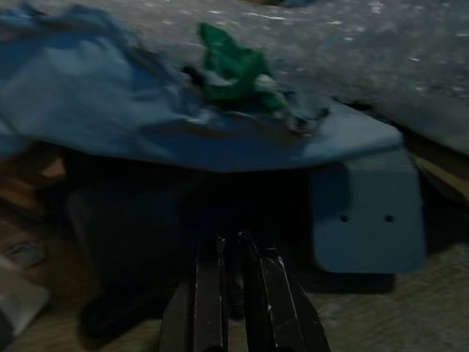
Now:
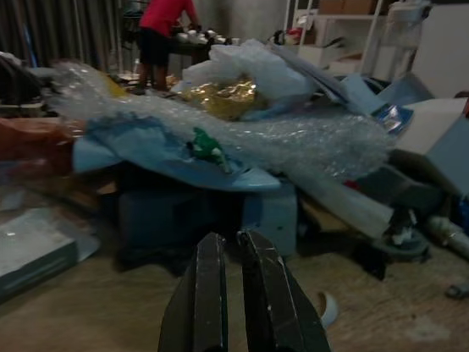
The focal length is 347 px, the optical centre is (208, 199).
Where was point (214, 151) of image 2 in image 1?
[261, 81]
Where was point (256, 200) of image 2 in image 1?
[337, 172]
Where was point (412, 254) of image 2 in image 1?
out of view
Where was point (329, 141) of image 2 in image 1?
out of view
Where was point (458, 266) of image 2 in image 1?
out of view
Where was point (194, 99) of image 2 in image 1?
out of view
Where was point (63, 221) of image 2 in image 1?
out of view
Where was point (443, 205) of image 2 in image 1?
out of view
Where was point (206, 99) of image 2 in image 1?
out of view
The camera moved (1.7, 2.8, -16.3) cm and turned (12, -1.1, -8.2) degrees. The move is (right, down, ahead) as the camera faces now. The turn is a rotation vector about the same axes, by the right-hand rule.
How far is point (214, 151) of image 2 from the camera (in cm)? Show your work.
Same point in image 1: (261, 81)
Lens distortion: small
With the camera's turn undone = (261, 81) rotated by (-12, 1.1, 8.2) degrees = (276, 166)
Shift in x = 276 - 214 = 62 px
Pixels from centre = 276 - 208 = 68 px
Depth = (focal length · move right - pixels from centre · move ahead) / shift = (347 · 1.7 - 68 · (-16.3)) / 62 = (589.9 - (-1108.4)) / 62 = 1698.3 / 62 = 27.4 cm
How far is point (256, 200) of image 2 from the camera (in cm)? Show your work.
Same point in image 1: (337, 172)
Lens distortion: small
With the camera's turn undone = (337, 172) rotated by (-12, 1.1, 8.2) degrees = (343, 264)
Shift in x = 343 - 256 = 87 px
Pixels from centre = 343 - 208 = 135 px
Depth = (focal length · move right - pixels from centre · move ahead) / shift = (347 · 1.7 - 135 · (-16.3)) / 87 = (589.9 - (-2200.5)) / 87 = 2790.4 / 87 = 32.1 cm
